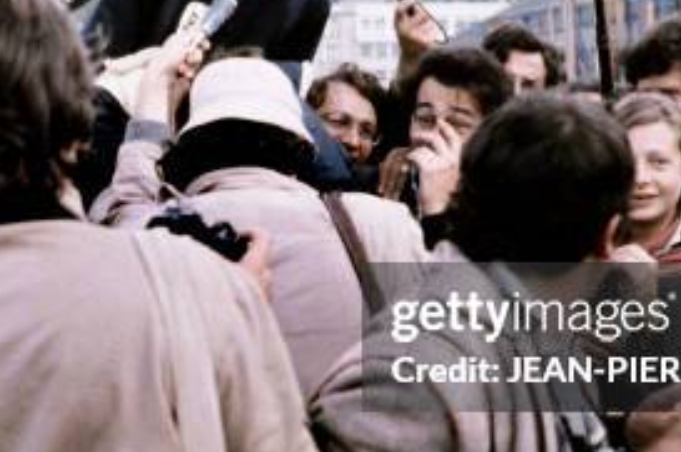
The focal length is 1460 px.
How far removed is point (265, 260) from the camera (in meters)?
2.43

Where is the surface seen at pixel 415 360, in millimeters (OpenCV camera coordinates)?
(110, 199, 2183)

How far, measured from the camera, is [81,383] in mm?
1895

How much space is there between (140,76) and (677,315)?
1.31 m

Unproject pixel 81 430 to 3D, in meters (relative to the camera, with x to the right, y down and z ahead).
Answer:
(-0.34, 0.27, 1.90)

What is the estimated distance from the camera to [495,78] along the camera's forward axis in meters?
4.22

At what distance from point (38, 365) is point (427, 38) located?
10.5 ft

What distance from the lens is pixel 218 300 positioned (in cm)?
200

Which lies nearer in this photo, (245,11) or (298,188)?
(298,188)

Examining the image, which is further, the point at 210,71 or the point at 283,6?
the point at 283,6

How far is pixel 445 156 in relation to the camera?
3.49 m

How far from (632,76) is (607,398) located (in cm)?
236

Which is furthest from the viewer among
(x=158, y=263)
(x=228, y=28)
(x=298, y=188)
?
(x=228, y=28)

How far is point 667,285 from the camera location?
3278 mm

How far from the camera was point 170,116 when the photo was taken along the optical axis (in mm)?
3229

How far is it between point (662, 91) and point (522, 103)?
7.42 feet

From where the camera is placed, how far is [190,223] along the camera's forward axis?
236cm

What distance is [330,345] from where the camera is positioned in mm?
2672

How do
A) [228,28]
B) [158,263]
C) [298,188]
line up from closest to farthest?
[158,263]
[298,188]
[228,28]

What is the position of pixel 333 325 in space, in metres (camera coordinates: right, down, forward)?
(-0.01, 0.18, 2.68)

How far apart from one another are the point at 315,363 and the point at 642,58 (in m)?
2.45

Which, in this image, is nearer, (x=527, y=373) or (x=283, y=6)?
(x=527, y=373)

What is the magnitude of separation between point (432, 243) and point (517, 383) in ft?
3.43
